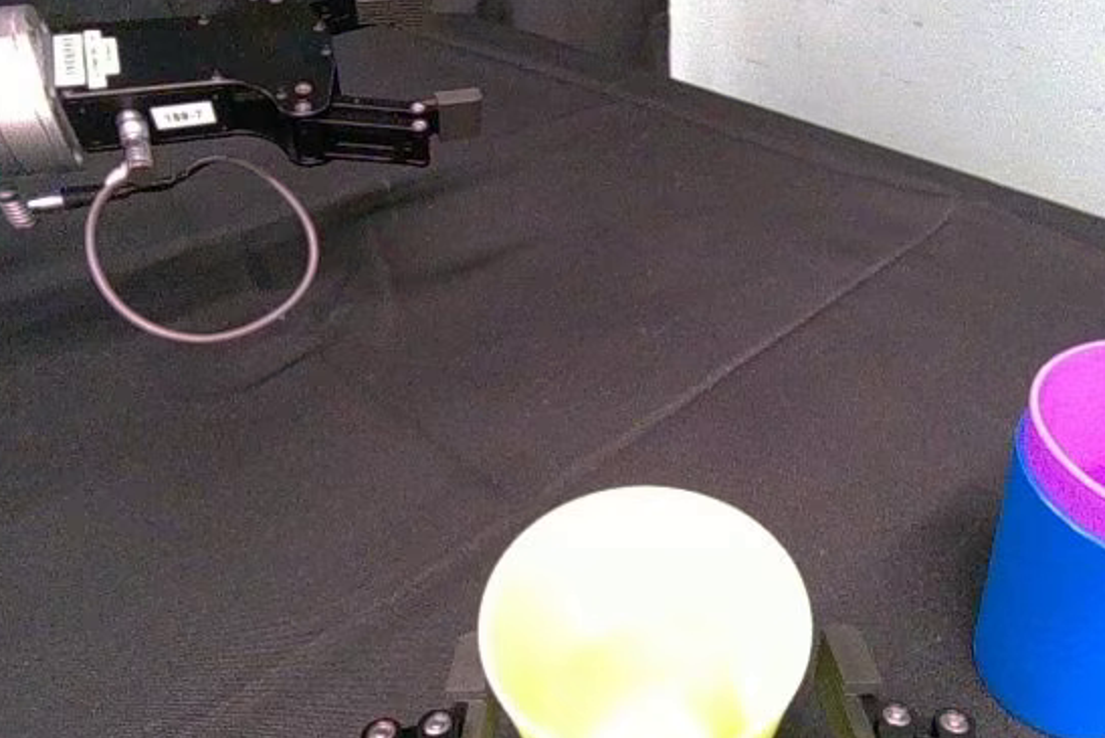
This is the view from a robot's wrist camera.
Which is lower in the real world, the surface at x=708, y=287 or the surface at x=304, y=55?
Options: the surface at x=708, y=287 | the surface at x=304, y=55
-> the surface at x=708, y=287
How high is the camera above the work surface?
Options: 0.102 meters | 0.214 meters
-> 0.214 meters
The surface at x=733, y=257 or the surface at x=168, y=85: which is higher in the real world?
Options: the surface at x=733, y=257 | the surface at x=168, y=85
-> the surface at x=168, y=85
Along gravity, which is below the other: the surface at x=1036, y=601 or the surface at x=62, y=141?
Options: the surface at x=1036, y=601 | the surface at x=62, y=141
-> the surface at x=1036, y=601
